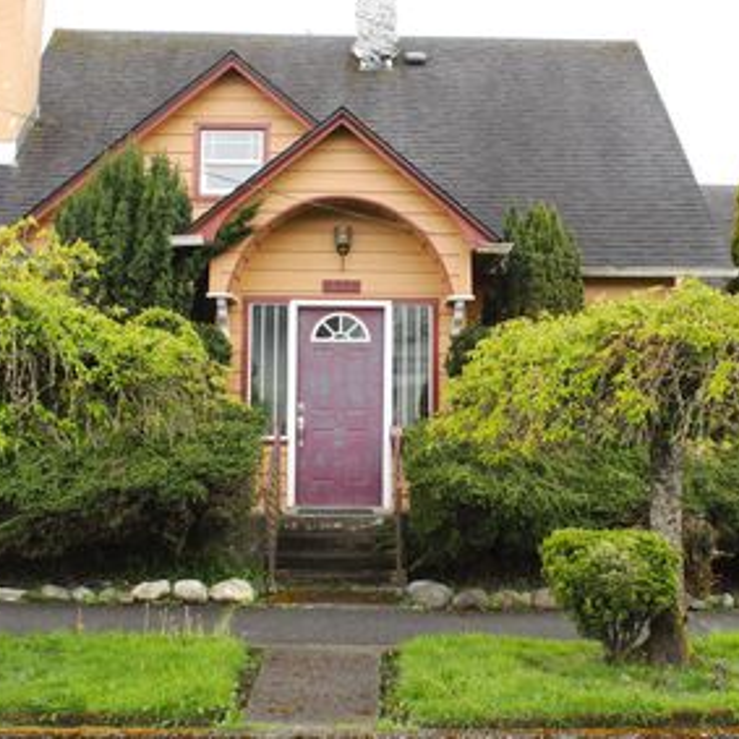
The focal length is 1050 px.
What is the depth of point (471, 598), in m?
9.883
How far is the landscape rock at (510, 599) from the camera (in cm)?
990.6
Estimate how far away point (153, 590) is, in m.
9.969
